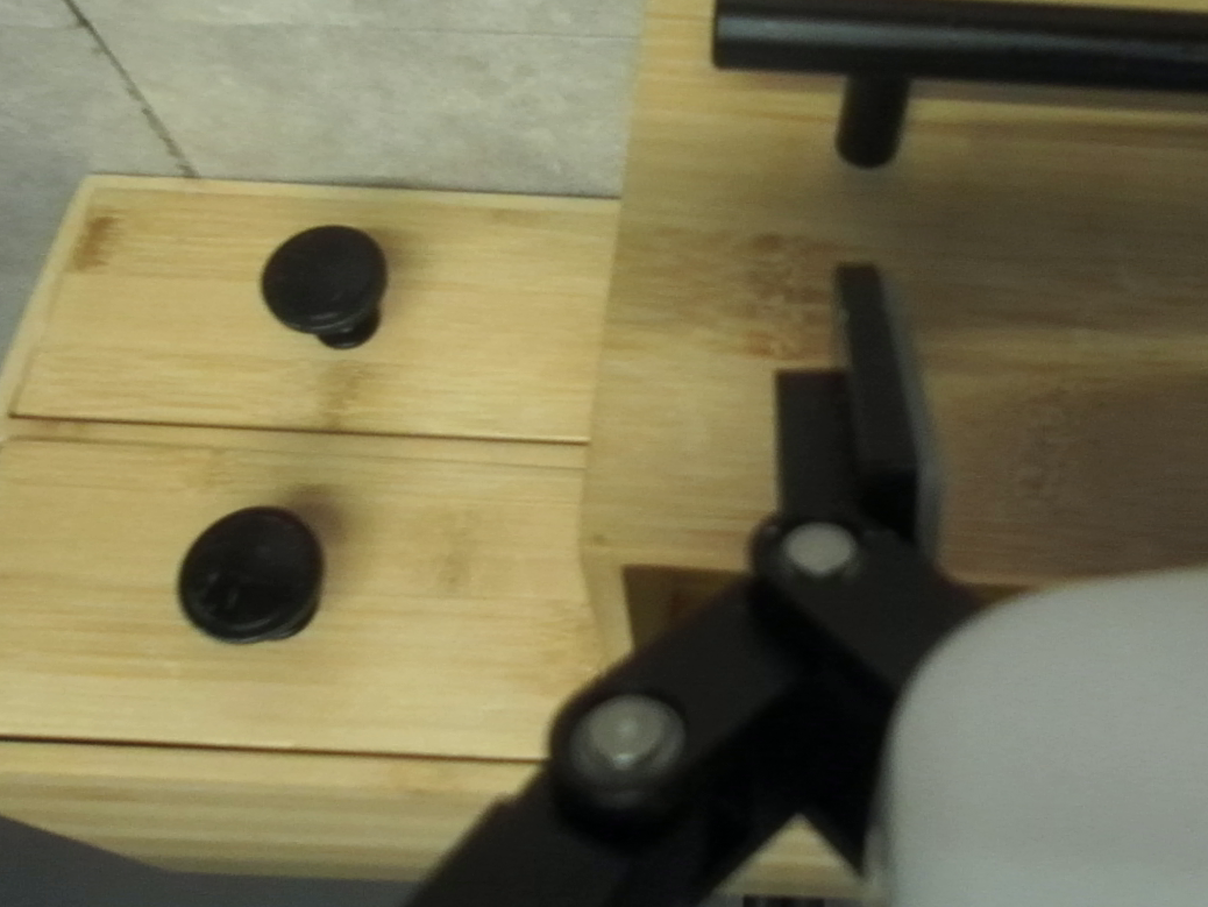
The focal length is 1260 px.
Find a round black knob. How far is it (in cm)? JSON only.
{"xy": [329, 267], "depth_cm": 31.9}
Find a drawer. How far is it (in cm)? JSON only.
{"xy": [160, 349], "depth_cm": 32.9}
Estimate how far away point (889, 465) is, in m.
0.114
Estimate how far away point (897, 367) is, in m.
0.127
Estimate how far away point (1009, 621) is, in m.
0.081
